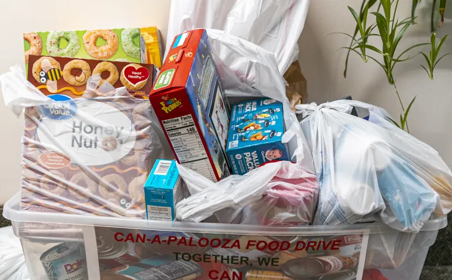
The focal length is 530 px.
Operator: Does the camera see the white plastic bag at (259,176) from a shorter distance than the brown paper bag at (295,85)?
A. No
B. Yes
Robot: B.
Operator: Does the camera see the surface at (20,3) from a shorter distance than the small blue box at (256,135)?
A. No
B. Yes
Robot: A.
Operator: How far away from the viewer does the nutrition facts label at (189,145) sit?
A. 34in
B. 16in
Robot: A.
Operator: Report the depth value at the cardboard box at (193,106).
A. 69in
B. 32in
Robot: B.
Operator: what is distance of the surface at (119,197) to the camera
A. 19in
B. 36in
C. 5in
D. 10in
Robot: B.
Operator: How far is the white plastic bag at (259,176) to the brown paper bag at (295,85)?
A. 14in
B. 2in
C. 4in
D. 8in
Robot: A.
